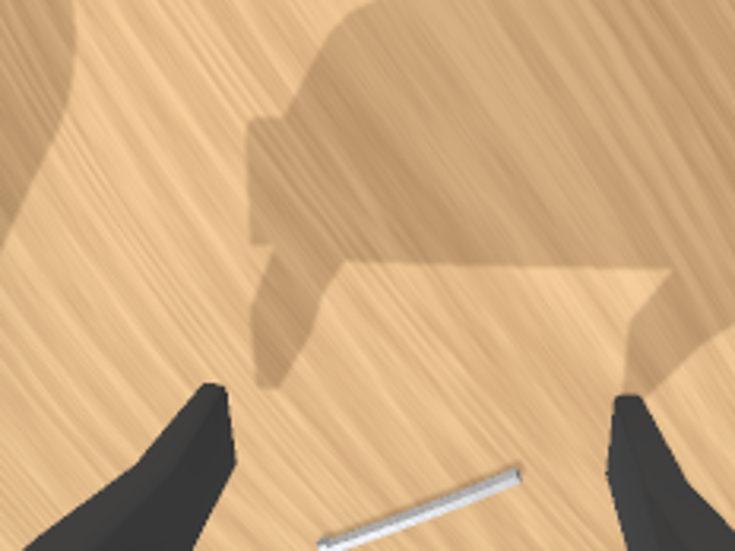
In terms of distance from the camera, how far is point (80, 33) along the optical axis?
0.484 ft

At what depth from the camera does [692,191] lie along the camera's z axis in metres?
0.137

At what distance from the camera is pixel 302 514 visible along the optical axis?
176 mm

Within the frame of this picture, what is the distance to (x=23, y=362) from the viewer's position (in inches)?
6.95

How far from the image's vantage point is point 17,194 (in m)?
0.162

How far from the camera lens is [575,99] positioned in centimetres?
13.6

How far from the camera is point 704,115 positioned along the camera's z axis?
13.2cm

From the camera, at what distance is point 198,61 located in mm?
145

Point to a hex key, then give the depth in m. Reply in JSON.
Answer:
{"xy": [407, 520], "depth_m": 0.168}

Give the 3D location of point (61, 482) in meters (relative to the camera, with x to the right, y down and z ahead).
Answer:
(-0.085, 0.058, 0.187)
